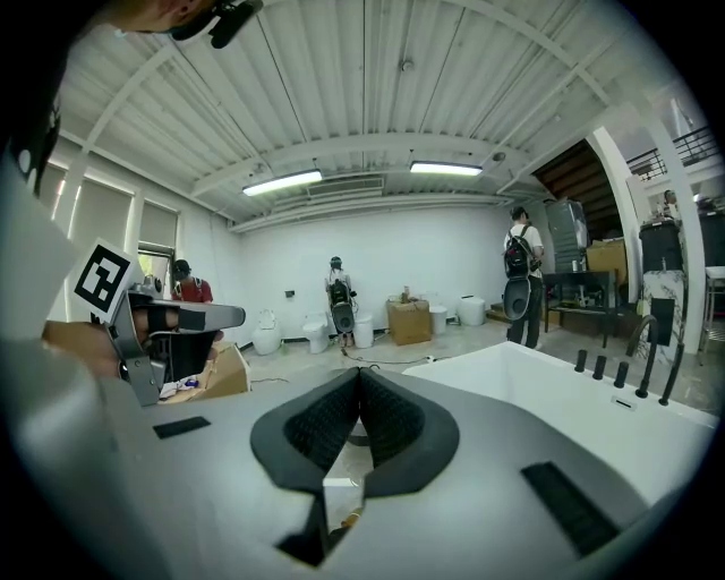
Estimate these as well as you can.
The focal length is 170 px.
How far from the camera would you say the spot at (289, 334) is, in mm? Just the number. 3322
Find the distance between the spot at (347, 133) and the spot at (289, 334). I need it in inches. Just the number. 140.3
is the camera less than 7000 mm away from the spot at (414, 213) yes
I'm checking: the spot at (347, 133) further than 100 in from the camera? no
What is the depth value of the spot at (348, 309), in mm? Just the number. 2495
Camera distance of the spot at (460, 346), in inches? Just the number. 83.5
